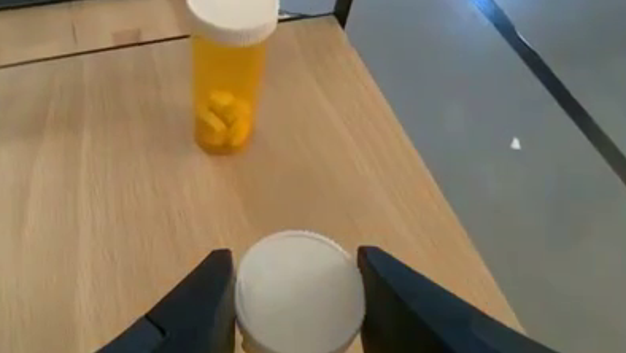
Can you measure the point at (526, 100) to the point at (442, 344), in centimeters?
184.4 centimeters

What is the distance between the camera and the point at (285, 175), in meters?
0.189 meters

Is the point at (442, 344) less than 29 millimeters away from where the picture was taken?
no

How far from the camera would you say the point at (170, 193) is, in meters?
0.175 meters

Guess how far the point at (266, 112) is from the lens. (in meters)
0.204 meters

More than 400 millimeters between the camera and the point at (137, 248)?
no

